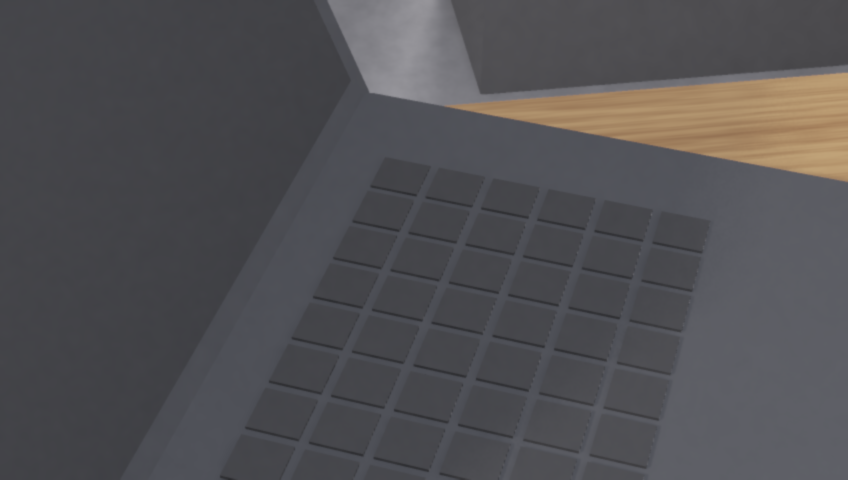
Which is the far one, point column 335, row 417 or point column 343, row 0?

Farther: point column 343, row 0

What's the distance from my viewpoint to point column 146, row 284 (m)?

Estimated at 0.458 m.

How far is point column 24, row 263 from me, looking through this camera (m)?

I'd estimate 0.414 m.

